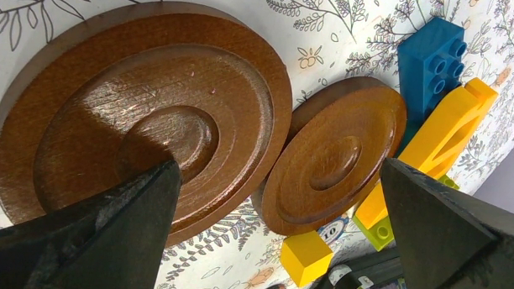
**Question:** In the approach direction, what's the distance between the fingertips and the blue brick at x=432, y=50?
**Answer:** Approx. 7.1 cm.

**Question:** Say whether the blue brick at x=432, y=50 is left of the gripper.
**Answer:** No.

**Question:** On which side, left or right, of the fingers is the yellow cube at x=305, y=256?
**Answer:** Right.

